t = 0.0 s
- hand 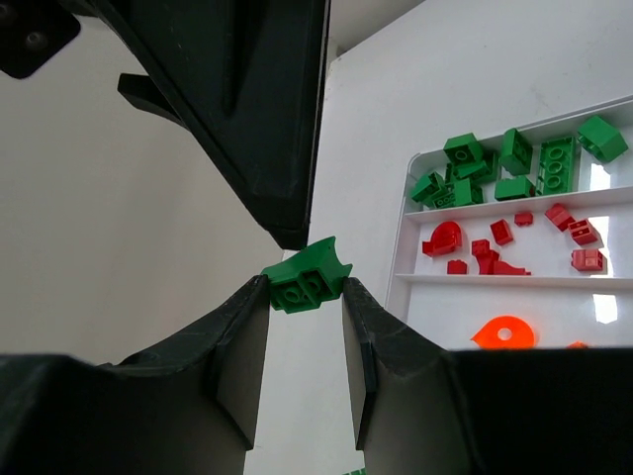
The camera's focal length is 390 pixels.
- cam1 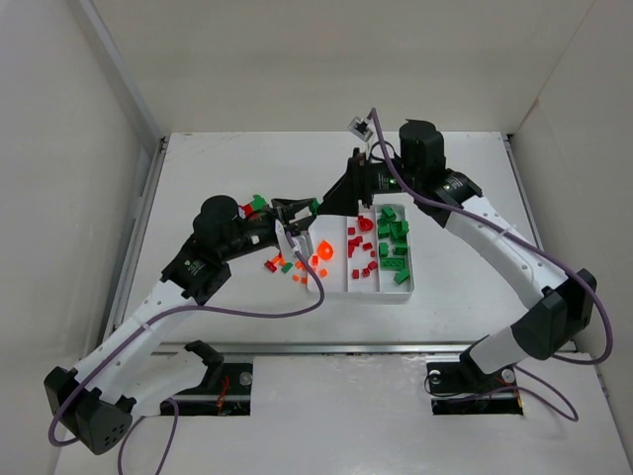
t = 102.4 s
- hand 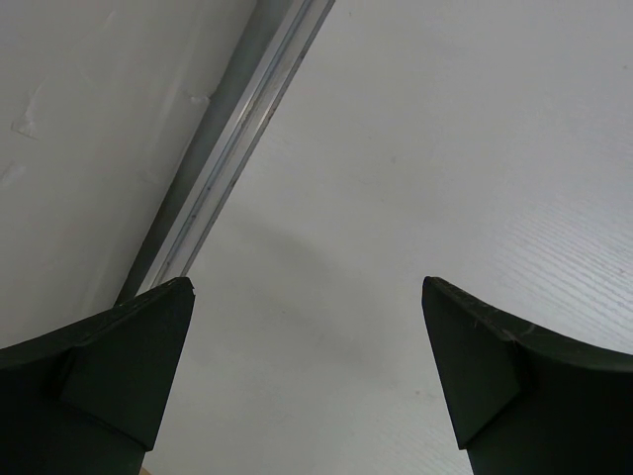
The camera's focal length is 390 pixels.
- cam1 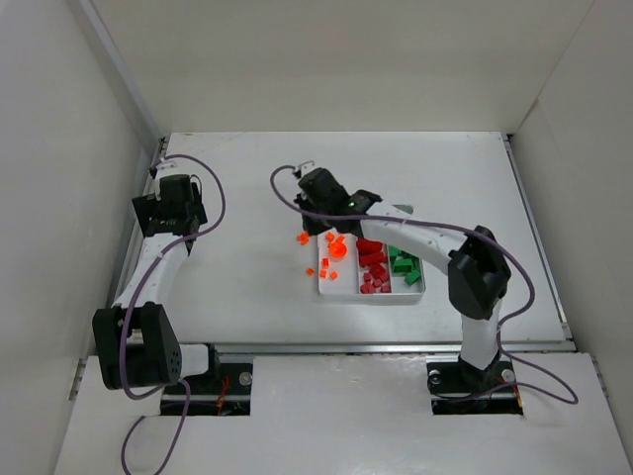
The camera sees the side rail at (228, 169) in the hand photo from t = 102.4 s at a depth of 32.9cm.
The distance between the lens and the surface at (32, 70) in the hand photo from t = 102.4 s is 22.8cm.
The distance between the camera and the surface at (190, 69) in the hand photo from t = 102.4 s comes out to 34.1cm.
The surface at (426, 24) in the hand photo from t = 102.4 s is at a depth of 28.3cm.
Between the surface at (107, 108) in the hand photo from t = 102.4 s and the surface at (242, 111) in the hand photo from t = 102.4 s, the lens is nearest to the surface at (107, 108) in the hand photo from t = 102.4 s.
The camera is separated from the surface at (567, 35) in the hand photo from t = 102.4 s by 25.7cm.
